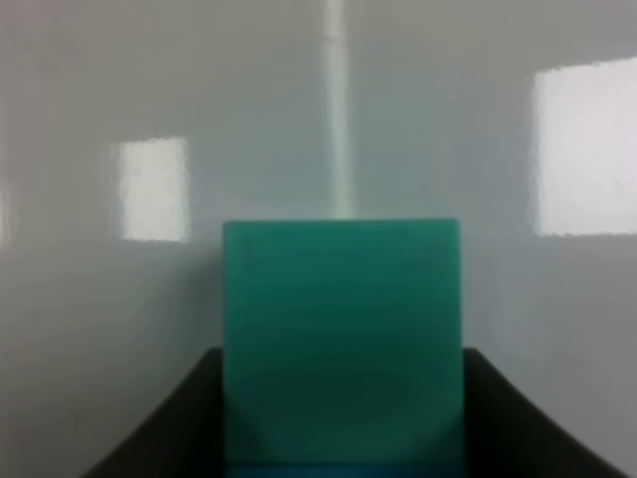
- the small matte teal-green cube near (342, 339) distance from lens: 0.115 meters
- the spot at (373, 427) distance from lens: 0.114 meters
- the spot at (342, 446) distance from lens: 0.113 meters
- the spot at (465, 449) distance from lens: 0.111 meters
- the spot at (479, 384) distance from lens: 0.105 meters
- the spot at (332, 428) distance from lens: 0.114 meters
